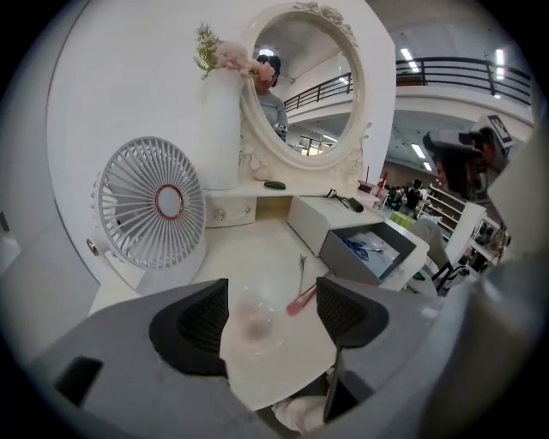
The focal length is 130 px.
Estimate depth: the point at (304, 117). (in cm)
377.5 centimetres
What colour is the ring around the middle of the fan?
The ring around the middle of the fan is red.
Depth-wise, the white counter located at (249, 252) or the slim pink makeup tube located at (301, 299): which comes first?
the slim pink makeup tube
how far past the point at (171, 168) is the point at (323, 225), depth-wise
(in cm)
10.3 centimetres
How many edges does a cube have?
Twelve edges
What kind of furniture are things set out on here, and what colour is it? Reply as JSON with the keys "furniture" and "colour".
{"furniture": "dressing table", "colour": "white"}
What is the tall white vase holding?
Flowers and some greenery
Estimate depth: the open grey box located at (371, 250). (in cm)
26.2 centimetres
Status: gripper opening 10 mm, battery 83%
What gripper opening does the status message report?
The reported gripper opening is 10 mm.
